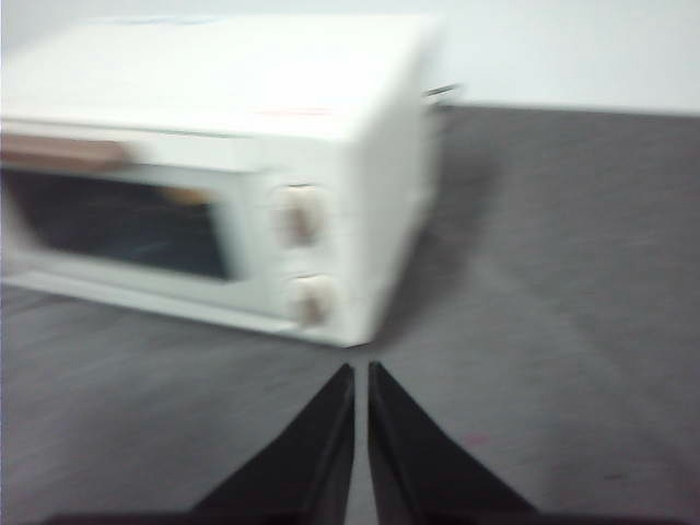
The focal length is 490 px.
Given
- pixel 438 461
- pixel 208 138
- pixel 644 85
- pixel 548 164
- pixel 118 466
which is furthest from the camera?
pixel 644 85

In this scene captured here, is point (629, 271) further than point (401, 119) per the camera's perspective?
Yes

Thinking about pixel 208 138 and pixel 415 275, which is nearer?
pixel 208 138

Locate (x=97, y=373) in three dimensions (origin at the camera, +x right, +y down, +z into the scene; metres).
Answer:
(-0.219, 0.094, 0.415)

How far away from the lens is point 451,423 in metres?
0.353

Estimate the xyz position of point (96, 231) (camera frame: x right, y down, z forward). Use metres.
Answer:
(-0.220, -0.025, 0.416)

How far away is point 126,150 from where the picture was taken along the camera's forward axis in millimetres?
309

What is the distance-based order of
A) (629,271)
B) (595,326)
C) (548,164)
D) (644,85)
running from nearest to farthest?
(595,326) < (629,271) < (548,164) < (644,85)

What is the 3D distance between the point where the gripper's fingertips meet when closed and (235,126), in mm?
208

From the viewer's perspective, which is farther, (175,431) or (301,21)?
(301,21)

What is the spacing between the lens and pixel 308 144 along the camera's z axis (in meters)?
0.272

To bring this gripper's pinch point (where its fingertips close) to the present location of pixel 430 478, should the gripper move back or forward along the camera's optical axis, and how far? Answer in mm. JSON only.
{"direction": "back", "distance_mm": 50}

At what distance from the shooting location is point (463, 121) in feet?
2.300

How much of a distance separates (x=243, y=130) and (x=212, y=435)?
222mm

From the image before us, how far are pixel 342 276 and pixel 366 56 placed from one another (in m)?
0.160

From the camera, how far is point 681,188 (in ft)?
1.777

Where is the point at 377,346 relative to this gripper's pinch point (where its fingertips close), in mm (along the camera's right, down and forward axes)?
(15, 42, 289)

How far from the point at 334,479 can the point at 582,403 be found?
32.3 centimetres

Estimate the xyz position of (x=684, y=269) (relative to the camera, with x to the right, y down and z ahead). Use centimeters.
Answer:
(29.5, 0.8, 45.0)

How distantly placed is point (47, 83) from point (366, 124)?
260 millimetres

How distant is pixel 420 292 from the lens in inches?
17.96

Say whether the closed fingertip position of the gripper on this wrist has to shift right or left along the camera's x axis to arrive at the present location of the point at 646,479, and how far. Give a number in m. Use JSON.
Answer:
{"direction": "right", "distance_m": 0.181}

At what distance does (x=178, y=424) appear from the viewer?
371mm

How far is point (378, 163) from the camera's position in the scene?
1.054 ft

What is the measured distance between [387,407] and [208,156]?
24.6 cm

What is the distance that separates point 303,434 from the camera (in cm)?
8.6
